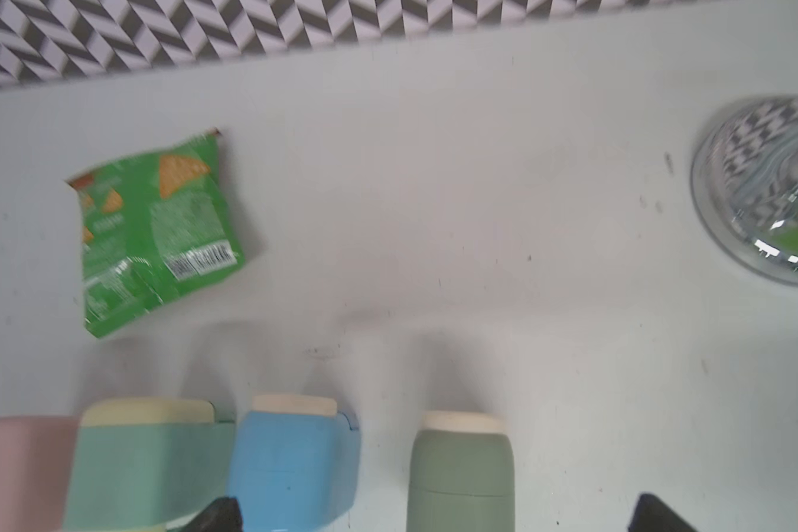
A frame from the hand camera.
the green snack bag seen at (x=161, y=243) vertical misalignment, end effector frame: down 2.3 centimeters
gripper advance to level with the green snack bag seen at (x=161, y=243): 21.0 centimeters
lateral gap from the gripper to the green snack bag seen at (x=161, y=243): left 18.6 centimeters
